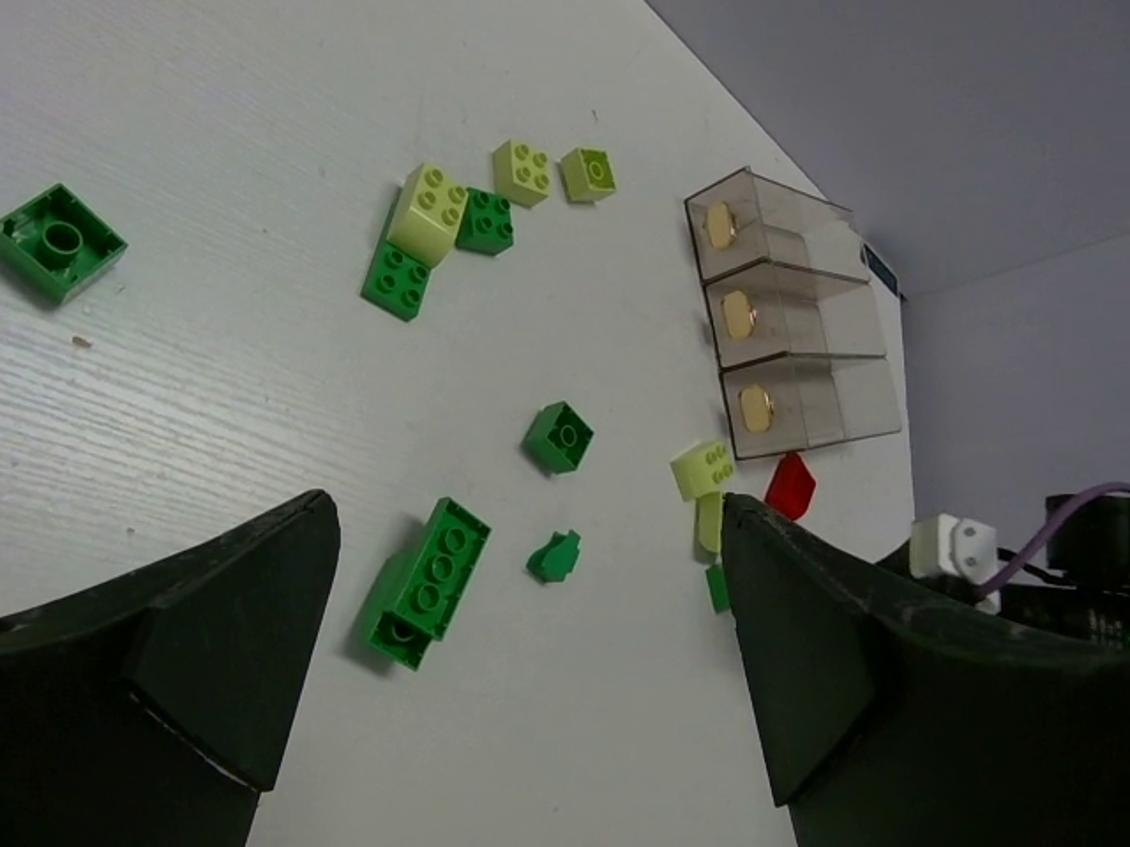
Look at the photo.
Query: Camera's view: is rightward or leftward the way to push the green brick near x=488, y=228 so it ends up touching the red square plastic brick near x=795, y=484?
Result: rightward
Query: Where, right or left, would the red square plastic brick near x=795, y=484 be in a top-bottom flipped copy of the picture?
Result: right
Query: Rejecting the object shown higher in the frame, which of the dark green lego near x=558, y=436 or the green brick near x=488, y=228 would be chosen?
Result: the dark green lego
